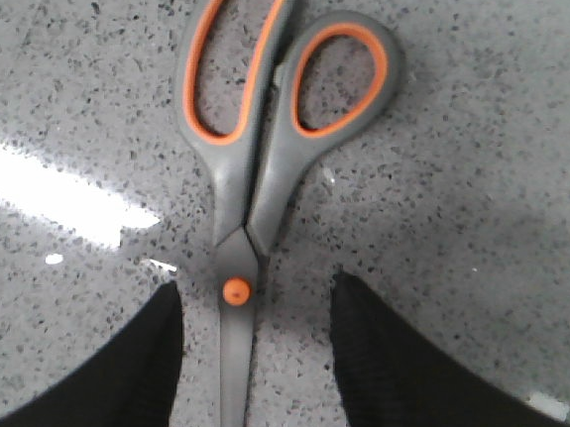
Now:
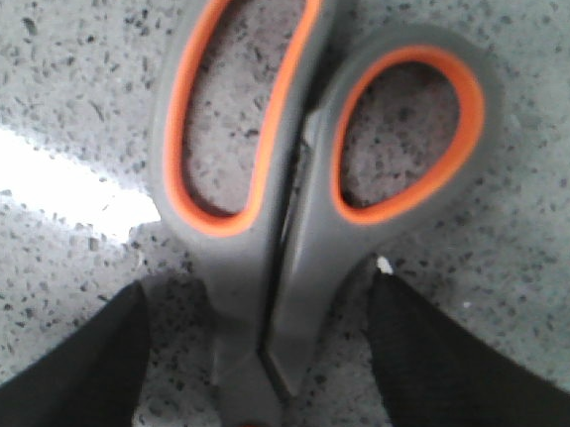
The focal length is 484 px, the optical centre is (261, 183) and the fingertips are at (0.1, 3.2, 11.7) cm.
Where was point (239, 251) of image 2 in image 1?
[231, 154]
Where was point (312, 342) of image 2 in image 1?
[279, 220]
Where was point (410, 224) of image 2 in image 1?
[342, 138]
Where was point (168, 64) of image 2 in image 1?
[186, 35]
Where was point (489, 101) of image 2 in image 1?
[393, 61]
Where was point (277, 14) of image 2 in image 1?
[257, 3]
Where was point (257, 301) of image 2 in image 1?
[243, 189]
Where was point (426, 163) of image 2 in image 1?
[354, 103]
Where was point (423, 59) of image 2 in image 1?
[351, 33]
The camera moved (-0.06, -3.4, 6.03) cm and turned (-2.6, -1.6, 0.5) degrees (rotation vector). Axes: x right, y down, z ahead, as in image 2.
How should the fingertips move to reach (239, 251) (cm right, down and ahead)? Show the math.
Match in image 1: (231, 154)
Lens distortion: small
Without the rotation = (231, 154) rotated by (2.6, 1.6, -0.5) degrees = (244, 132)
Shift in y = 132 - 251 = -119 px
Pixels from centre = 132 - 183 = -51 px
Depth = (focal length · move down - pixels from centre · move ahead) / shift = (484 · (-3.4) - (-51) · 6.03) / (-119) = (-1645.6 - (-307.53)) / (-119) = -1338.07 / (-119) = 11.2 cm
Right of the camera = (x - centre x) · depth / focal length = (239 - 261) · 11.2 / 484 = -0.5 cm
Down from the camera = (y - centre y) · depth / focal length = (251 - 183) · 11.2 / 484 = 1.6 cm
From the fingertips = (right, down, depth) - fingertips = (-0.5, 1.6, 11.2) - (0.1, 3.2, 11.7) = (-0.6, -1.6, -0.5) cm
Between the fingers? maybe
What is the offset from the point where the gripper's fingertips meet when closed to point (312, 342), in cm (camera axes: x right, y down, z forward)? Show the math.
Match in image 1: (279, 220)
Lens distortion: small
Without the rotation = (279, 220) rotated by (2.6, 1.6, -0.5) degrees = (293, 198)
Shift in y = 198 - 342 = -144 px
Pixels from centre = 198 - 183 = 15 px
Depth = (focal length · move down - pixels from centre · move ahead) / shift = (484 · (-3.4) - 15 · 6.03) / (-144) = (-1645.6 - 90.45) / (-144) = -1736.05 / (-144) = 12.1 cm
Right of the camera = (x - centre x) · depth / focal length = (312 - 261) · 12.1 / 484 = 1.3 cm
Down from the camera = (y - centre y) · depth / focal length = (342 - 183) · 12.1 / 484 = 4.0 cm
From the fingertips = (right, down, depth) - fingertips = (1.3, 4.0, 12.1) - (0.1, 3.2, 11.7) = (1.2, 0.8, 0.4) cm
Between the fingers? yes
